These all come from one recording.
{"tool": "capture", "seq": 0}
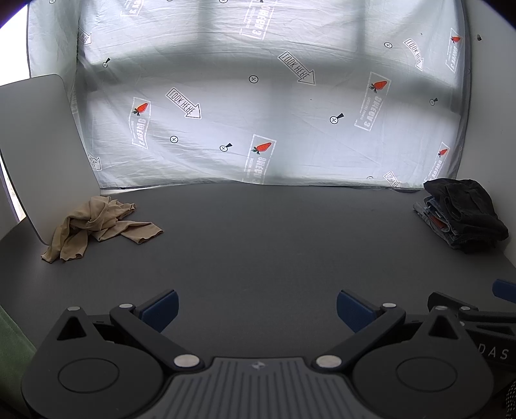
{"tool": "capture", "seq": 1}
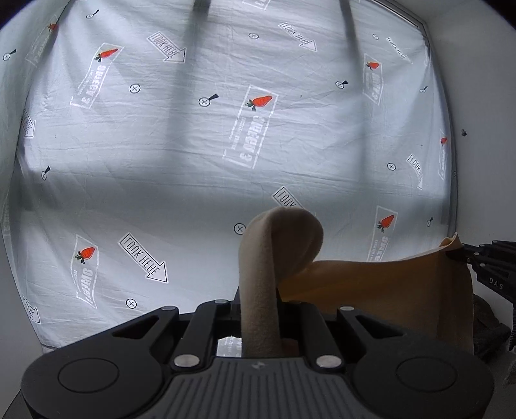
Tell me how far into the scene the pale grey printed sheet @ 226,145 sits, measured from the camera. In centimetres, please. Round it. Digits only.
56
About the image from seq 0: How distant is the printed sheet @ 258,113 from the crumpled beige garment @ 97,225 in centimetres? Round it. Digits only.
63
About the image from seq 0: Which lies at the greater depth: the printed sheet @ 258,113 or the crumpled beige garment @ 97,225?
printed sheet
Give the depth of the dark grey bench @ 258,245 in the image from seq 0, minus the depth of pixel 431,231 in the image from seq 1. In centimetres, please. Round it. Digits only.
-15
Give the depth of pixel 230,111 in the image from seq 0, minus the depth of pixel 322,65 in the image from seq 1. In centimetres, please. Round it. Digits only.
15
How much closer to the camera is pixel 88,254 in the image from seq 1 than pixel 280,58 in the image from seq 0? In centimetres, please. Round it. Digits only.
11
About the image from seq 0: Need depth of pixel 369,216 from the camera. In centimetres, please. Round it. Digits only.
75
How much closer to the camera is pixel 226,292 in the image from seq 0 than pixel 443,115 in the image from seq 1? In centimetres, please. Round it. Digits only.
25
